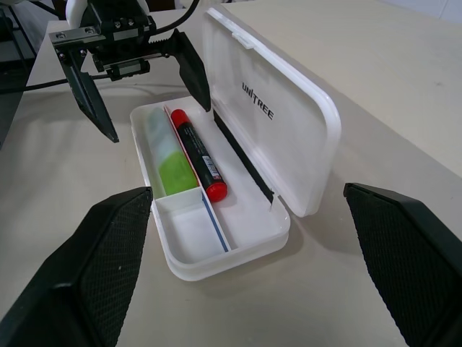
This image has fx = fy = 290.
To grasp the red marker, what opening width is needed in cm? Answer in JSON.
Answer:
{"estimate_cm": 1.6}
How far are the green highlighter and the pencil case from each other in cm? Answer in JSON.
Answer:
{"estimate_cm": 6.4}
